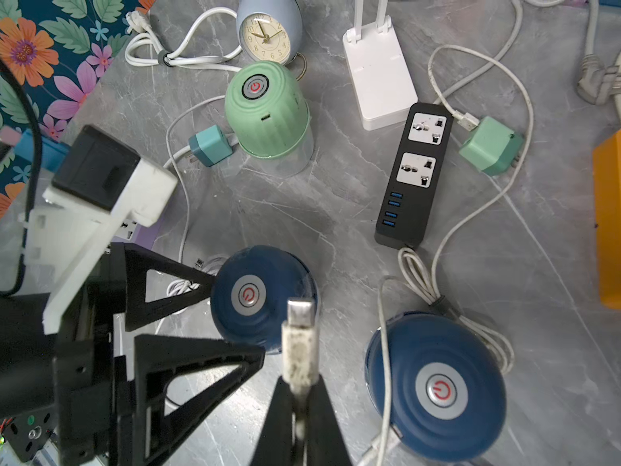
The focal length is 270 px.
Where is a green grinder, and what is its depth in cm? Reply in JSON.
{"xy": [268, 111], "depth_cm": 26.2}
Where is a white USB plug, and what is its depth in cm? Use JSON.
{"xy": [299, 331], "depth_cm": 7.7}
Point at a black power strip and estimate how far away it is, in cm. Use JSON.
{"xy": [414, 175], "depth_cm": 29.1}
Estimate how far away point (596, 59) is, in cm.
29.7
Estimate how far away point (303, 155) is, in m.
0.34
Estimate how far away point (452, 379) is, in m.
0.17
